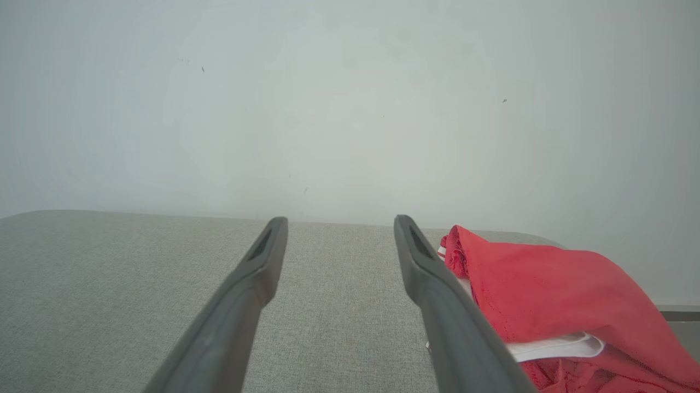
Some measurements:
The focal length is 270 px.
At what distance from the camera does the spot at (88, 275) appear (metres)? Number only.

0.316

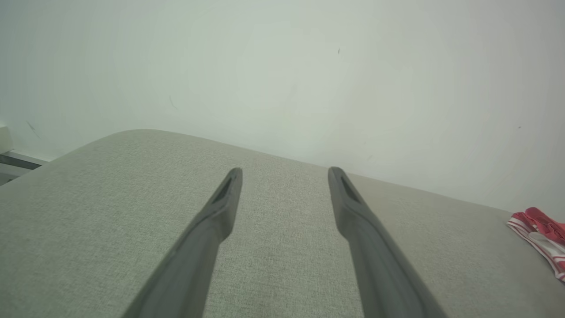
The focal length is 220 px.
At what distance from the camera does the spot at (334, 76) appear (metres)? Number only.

0.547

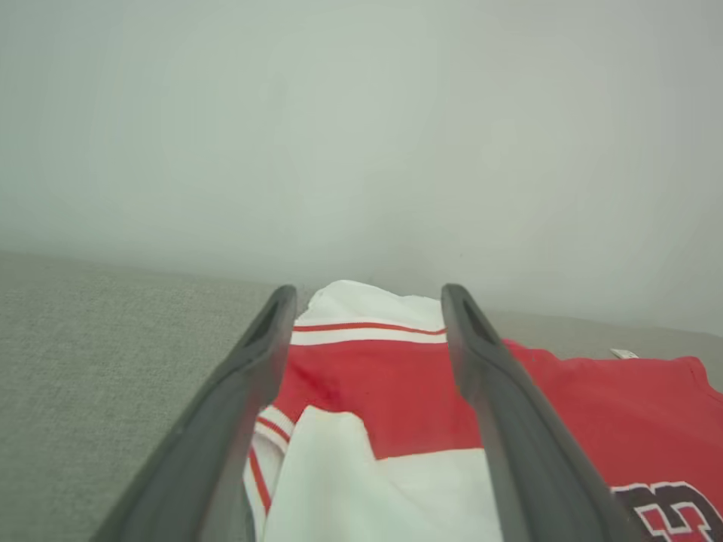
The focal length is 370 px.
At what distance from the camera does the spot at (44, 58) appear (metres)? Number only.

0.324

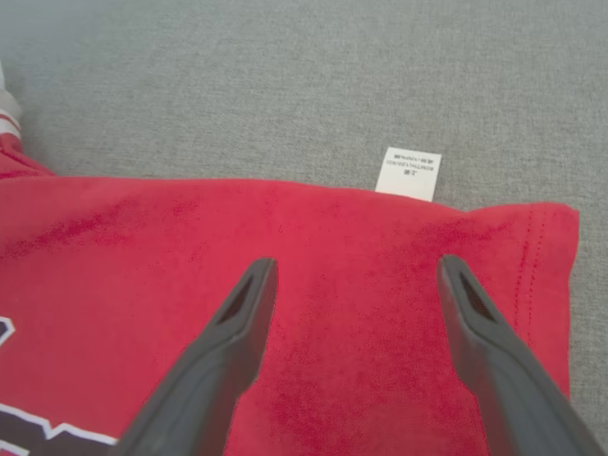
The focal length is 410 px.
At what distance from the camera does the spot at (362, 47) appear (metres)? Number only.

0.237

